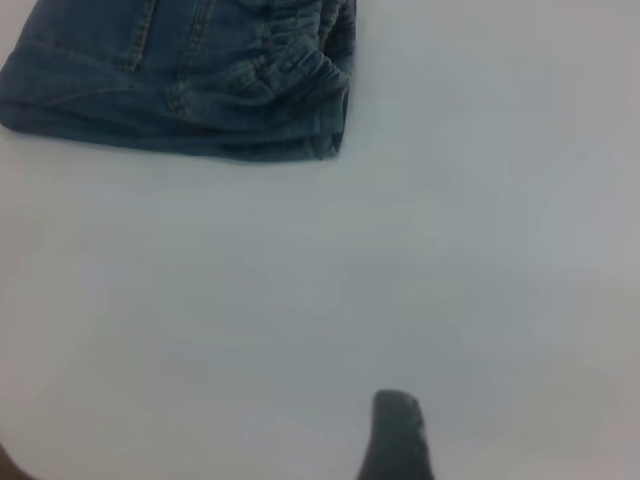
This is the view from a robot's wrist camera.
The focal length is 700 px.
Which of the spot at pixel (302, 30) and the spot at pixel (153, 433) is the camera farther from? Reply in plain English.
Looks like the spot at pixel (302, 30).

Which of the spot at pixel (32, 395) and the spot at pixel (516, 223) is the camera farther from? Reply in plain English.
Looks like the spot at pixel (516, 223).

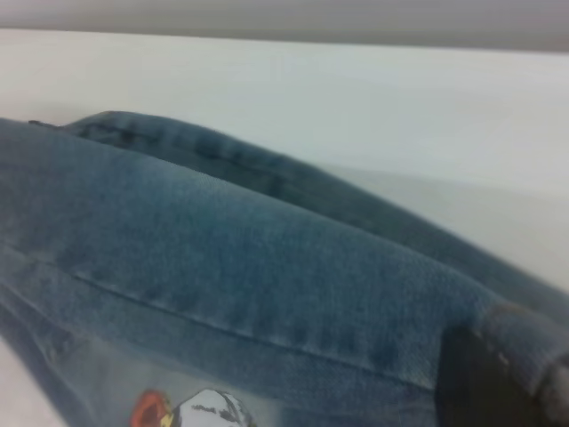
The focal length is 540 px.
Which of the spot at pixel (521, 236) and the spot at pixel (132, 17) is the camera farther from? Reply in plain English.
Looks like the spot at pixel (132, 17).

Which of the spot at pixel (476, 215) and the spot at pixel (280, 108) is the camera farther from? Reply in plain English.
Looks like the spot at pixel (280, 108).

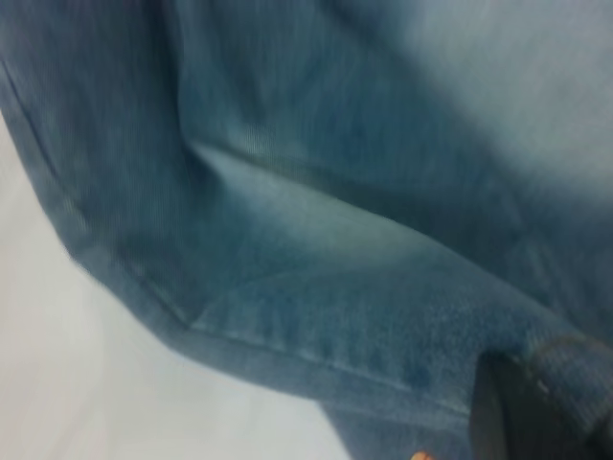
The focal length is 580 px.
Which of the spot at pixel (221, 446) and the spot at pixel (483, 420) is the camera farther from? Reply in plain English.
Looks like the spot at pixel (221, 446).

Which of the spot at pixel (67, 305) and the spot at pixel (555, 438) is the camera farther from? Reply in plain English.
Looks like the spot at pixel (67, 305).

